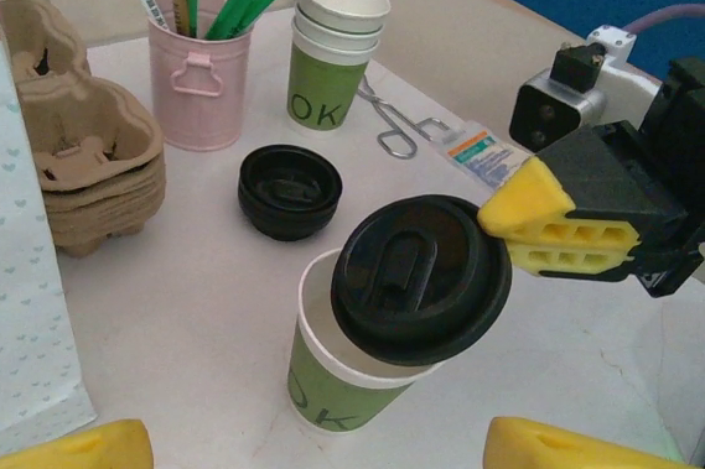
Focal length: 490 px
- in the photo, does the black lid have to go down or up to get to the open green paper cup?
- down
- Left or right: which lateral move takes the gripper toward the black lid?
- right
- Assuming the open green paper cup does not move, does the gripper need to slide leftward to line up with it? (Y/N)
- N
